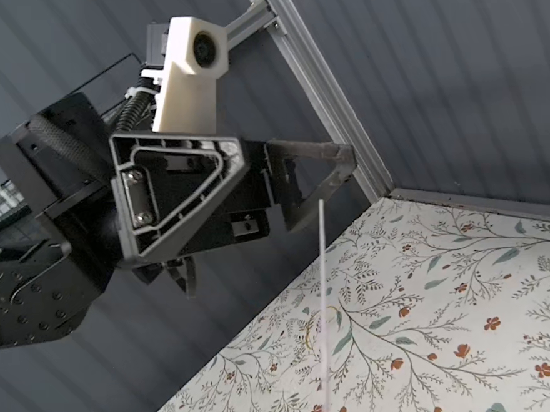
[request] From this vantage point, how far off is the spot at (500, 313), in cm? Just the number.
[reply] 39.6
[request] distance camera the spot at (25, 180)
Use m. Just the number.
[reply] 0.317
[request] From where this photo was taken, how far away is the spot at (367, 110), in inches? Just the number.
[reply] 29.1
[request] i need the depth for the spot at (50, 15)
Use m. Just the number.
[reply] 0.660
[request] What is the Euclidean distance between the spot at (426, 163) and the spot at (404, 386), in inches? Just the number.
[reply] 15.3
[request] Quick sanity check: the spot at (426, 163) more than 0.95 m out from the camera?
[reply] no
